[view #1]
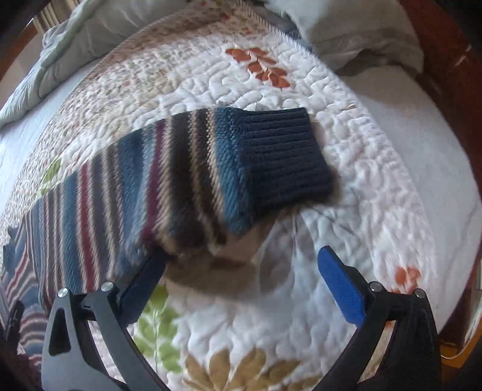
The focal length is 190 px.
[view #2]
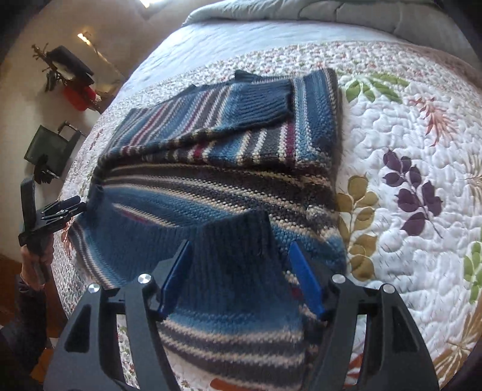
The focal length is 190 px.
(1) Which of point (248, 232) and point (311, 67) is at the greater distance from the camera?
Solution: Point (311, 67)
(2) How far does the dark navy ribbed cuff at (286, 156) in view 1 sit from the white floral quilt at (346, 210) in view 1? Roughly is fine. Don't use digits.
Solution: Eight centimetres
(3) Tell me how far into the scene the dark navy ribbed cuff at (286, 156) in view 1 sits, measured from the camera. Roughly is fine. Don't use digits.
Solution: Seventeen centimetres
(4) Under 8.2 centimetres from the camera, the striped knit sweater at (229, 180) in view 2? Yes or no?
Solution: No
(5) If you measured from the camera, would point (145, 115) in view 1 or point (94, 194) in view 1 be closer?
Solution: Point (94, 194) in view 1
